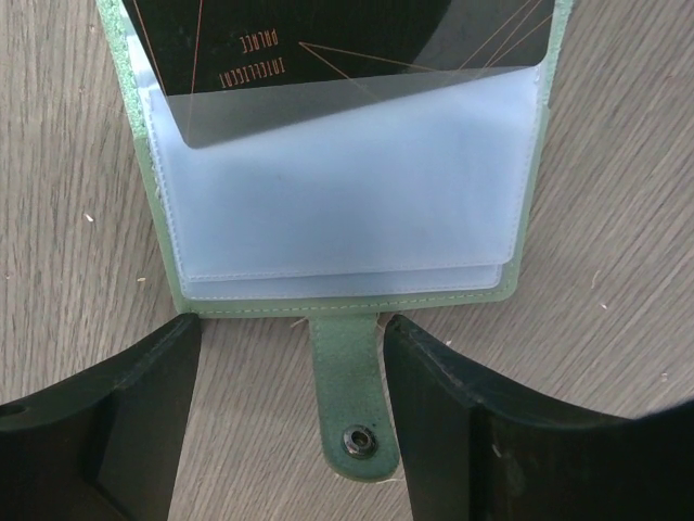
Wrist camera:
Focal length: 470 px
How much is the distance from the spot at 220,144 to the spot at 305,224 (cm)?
2.9 cm.
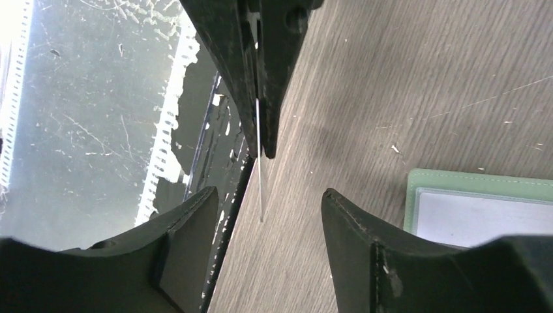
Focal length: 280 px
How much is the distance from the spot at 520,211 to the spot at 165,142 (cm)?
32.5 cm.
